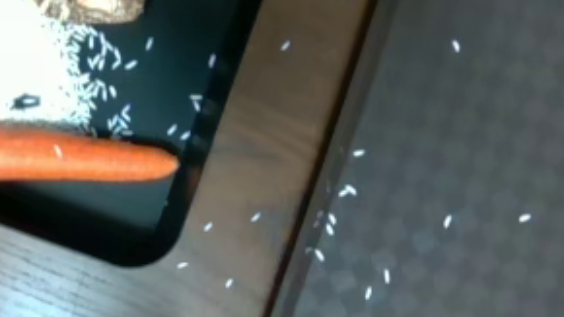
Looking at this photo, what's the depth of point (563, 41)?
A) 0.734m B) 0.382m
B
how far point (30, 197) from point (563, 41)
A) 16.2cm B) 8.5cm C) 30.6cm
C
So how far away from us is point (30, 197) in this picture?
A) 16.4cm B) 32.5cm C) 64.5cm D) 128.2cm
B
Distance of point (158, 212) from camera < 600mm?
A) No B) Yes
B
